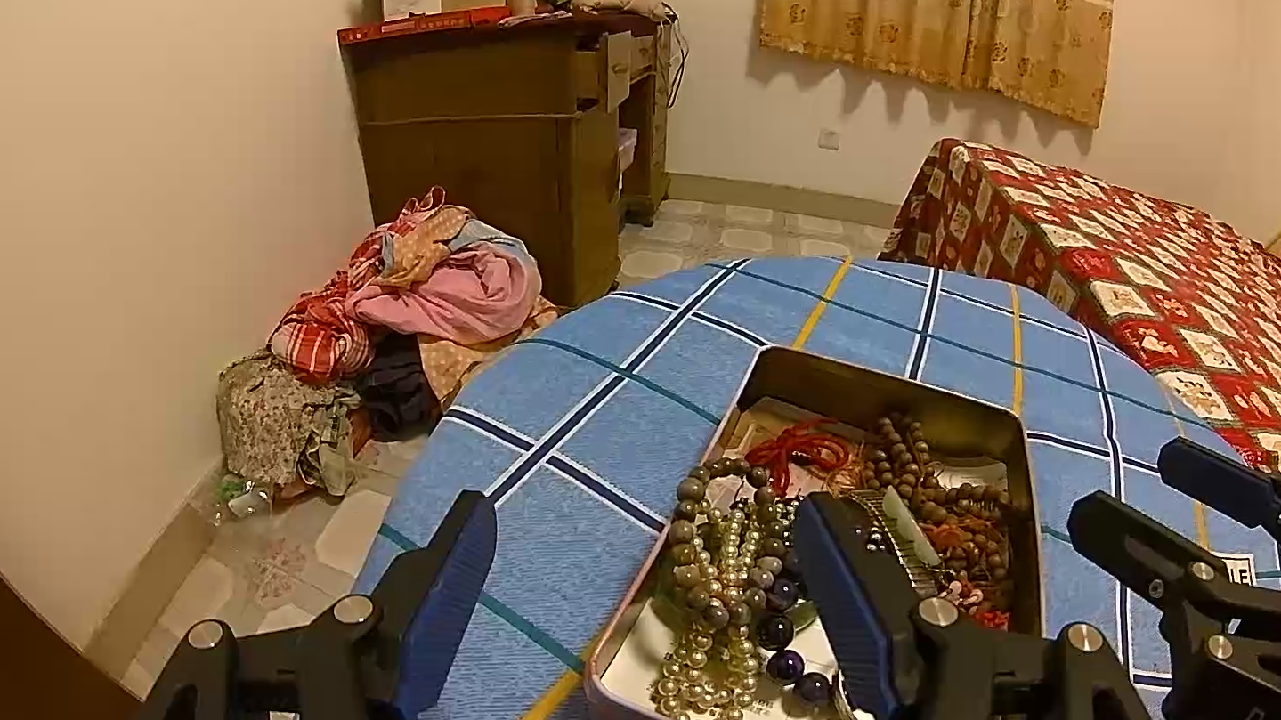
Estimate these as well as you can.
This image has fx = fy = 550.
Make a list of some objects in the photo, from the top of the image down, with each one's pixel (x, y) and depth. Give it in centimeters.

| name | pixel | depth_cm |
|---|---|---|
| wooden desk | [552, 133] | 106.1 |
| pile of clothes | [431, 294] | 103.8 |
| red string cord | [827, 452] | 26.7 |

